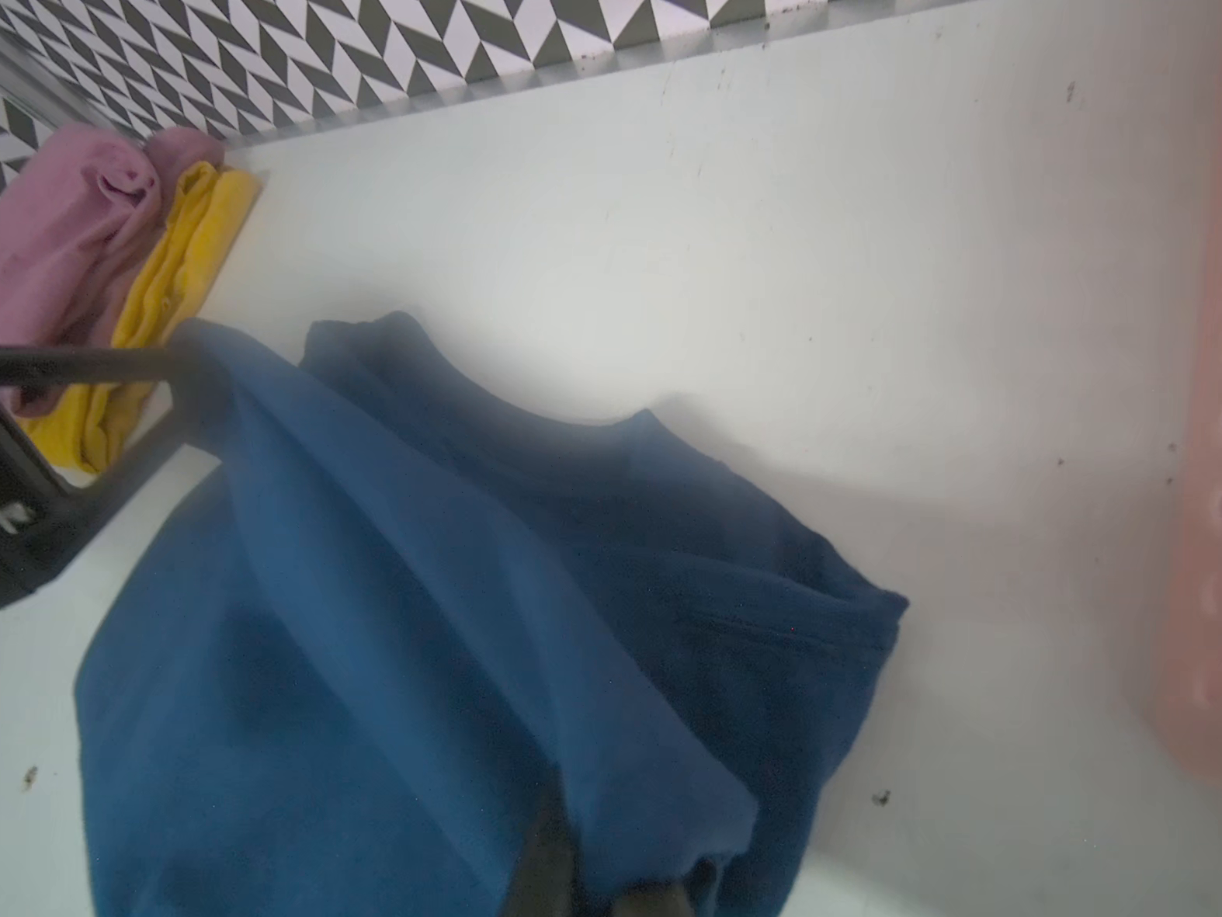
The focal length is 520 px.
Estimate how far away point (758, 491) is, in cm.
14.9
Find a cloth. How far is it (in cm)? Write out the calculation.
Location: (33, 286)
Edge pixels: (0, 196), (123, 297)
Apparent size = √((123 - 0)² + (297 - 196)²) = 159 px
True size ≈ 9.7 cm
Depth = focal length × true size / apparent size = 520 × 9.7 / 159 = 31.7 cm
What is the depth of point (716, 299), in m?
0.181
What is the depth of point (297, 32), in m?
0.310
